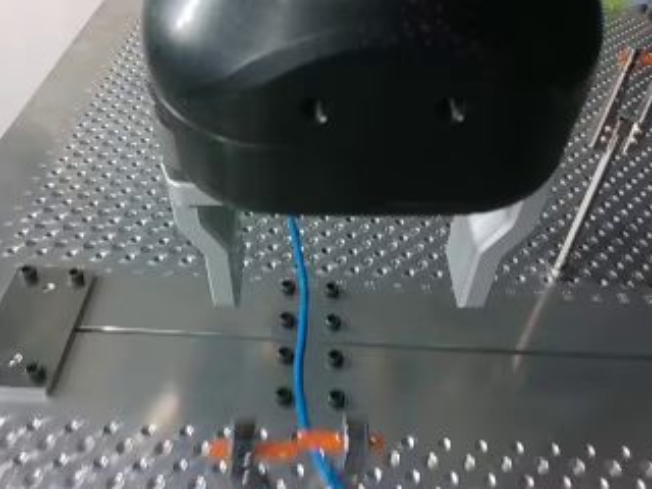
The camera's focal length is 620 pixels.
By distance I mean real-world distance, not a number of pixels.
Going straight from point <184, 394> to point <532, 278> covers 10.3 inches.
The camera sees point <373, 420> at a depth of 13.6 inches.
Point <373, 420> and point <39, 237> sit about 10.7 inches from each other.
